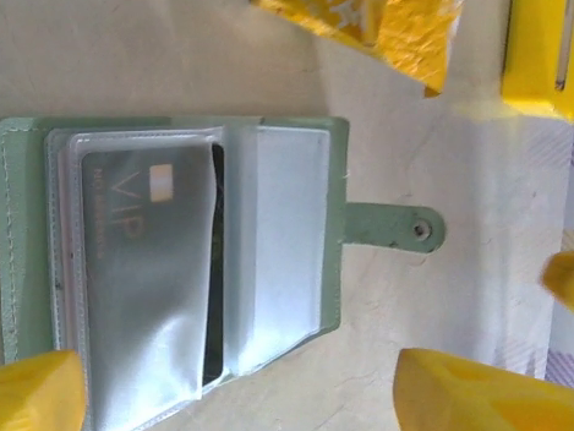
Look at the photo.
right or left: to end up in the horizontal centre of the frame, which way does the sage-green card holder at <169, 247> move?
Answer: right
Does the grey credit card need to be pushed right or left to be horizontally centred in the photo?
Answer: right
